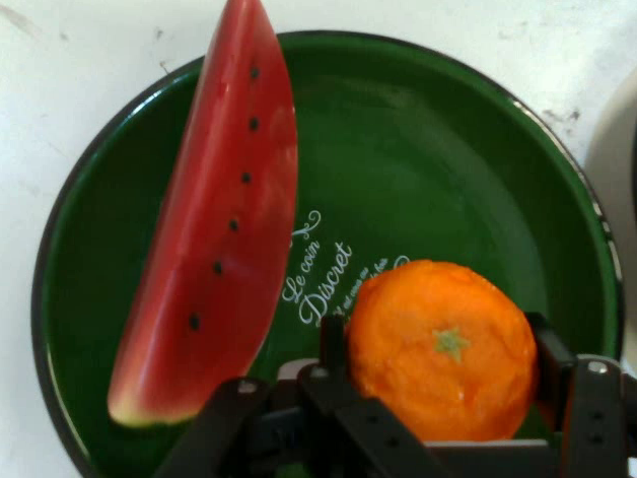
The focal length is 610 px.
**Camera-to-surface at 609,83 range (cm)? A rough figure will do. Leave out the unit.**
30

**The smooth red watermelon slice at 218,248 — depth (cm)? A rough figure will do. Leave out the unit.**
21

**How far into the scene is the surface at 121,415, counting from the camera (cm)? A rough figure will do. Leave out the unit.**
18

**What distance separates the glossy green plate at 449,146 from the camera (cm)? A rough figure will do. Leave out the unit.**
28

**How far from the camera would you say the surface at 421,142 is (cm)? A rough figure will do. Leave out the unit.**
28

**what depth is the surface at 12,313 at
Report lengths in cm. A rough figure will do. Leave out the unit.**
26

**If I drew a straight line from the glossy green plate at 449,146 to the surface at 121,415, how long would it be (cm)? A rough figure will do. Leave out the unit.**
18

